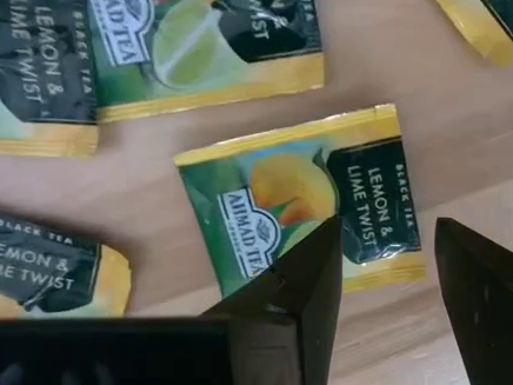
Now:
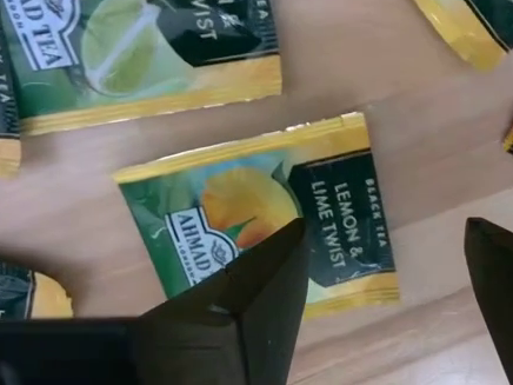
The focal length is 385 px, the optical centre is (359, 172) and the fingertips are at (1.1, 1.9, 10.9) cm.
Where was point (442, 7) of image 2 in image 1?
[465, 11]
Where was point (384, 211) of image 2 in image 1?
[411, 194]
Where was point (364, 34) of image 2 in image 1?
[394, 34]
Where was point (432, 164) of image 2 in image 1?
[455, 151]
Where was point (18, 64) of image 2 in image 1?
[99, 58]
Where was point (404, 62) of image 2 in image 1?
[430, 59]
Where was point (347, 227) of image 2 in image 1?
[378, 208]
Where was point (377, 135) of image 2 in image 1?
[406, 124]
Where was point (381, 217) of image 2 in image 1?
[409, 199]
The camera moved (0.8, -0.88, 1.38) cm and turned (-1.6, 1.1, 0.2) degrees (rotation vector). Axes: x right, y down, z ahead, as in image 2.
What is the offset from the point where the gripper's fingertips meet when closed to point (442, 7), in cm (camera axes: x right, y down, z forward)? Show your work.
Same point in image 1: (465, 11)
Lens distortion: small
Corrected for the turn = (465, 11) rotated by (1.6, -1.1, -0.2) degrees = (458, -1)
Shift in x = 458 − 442 = 16 px
Pixels from centre = 458 − 359 = 99 px
Depth = (focal length × move right − pixels from centre × move ahead) ÷ shift = (385 × 0.8 − 99 × 1.38) ÷ 16 = (308 − 136.62) ÷ 16 = 171.38 ÷ 16 = 10.7 cm
Right of the camera = (x − centre x) × depth ÷ focal length = (442 − 359) × 10.7 ÷ 385 = 2.3 cm
Down from the camera = (y − centre y) × depth ÷ focal length = (7 − 172) × 10.7 ÷ 385 = -4.6 cm
From the fingertips = (right, down, depth) − fingertips = (2.3, -4.6, 10.7) − (1.1, 1.9, 10.9) = (1.2, -6.5, -0.2) cm
Between the fingers? no
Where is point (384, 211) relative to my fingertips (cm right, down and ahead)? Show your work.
Same point in image 1: (411, 194)
Lens distortion: small
Corrected for the turn = (411, 194) rotated by (1.6, -1.1, -0.2) degrees = (403, 183)
Shift in y = 183 − 211 = -28 px
Pixels from centre = 183 − 172 = 11 px
Depth = (focal length × move down − pixels from centre × move ahead) ÷ shift = (385 × (-0.88) − 11 × 1.38) ÷ (-28) = (-338.8 − 15.18) ÷ (-28) = -353.98 ÷ (-28) = 12.6 cm
Right of the camera = (x − centre x) × depth ÷ focal length = (384 − 359) × 12.6 ÷ 385 = 0.8 cm
Down from the camera = (y − centre y) × depth ÷ focal length = (211 − 172) × 12.6 ÷ 385 = 1.3 cm
From the fingertips = (right, down, depth) − fingertips = (0.8, 1.3, 12.6) − (1.1, 1.9, 10.9) = (-0.3, -0.6, 1.7) cm
Between the fingers? no
